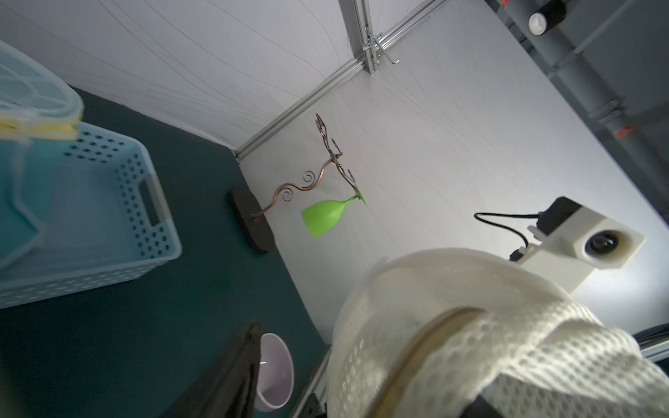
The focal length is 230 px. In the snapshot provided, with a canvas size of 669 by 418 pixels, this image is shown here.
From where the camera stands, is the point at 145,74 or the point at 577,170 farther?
the point at 577,170

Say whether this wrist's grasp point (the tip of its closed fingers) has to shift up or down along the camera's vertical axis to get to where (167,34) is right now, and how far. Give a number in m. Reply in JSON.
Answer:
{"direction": "up", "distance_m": 0.362}

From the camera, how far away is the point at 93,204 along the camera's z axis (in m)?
0.358

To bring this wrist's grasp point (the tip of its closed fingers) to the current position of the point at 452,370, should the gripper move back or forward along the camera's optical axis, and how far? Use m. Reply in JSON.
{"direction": "back", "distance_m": 0.033}

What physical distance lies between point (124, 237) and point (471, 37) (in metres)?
0.982

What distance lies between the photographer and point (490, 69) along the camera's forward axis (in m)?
0.696

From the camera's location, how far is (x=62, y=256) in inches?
11.74

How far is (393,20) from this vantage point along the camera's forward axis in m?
0.718

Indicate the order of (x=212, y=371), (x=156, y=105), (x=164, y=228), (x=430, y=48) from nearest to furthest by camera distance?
1. (x=212, y=371)
2. (x=164, y=228)
3. (x=156, y=105)
4. (x=430, y=48)

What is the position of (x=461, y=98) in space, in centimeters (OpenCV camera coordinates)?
(40.0, -29.7, 71.4)

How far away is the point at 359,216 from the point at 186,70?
23.24 inches

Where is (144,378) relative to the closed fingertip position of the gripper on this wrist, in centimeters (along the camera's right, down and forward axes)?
(-24.9, 17.2, 22.0)

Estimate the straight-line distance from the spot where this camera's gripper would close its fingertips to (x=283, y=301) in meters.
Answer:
0.624

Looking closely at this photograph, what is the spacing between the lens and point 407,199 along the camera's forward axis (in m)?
0.740

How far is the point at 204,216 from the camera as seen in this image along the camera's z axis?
0.561m

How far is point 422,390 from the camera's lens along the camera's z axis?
65 millimetres

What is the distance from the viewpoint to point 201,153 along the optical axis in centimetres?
67.7

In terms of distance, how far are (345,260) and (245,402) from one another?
2.337 ft

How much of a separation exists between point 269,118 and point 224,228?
1.363 ft

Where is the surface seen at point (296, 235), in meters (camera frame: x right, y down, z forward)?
(-0.120, 0.110, 0.829)

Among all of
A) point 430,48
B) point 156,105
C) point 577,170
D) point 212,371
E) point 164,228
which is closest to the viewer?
point 212,371

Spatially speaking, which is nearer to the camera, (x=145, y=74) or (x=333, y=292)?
(x=145, y=74)

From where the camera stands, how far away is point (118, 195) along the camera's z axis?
1.282 feet

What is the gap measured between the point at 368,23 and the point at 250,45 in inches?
12.08

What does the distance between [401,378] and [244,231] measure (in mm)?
646

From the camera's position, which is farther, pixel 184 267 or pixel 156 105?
pixel 156 105

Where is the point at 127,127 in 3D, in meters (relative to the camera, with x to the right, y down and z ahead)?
(-0.430, -0.148, 0.498)
